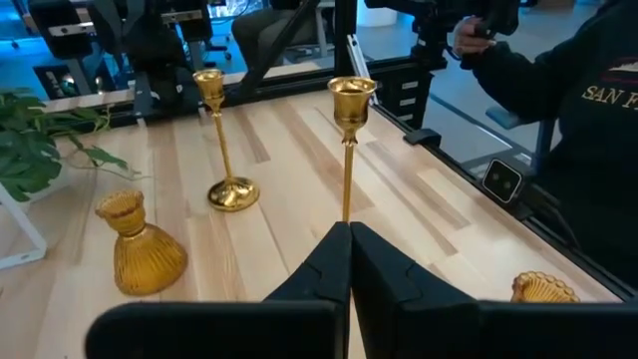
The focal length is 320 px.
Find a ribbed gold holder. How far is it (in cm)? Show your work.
Pixel: (150, 255)
Endpoints: (129, 190), (157, 291)
Size in the image = √((157 − 129)² + (291 − 190)²) = 105 px
True size ≈ 10.4 cm
Distance = focal length × true size ÷ size in the image = 320 × 10.4 ÷ 105 = 31.7 cm
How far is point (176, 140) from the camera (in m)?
0.560
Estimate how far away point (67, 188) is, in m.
0.454
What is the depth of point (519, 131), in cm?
224.3
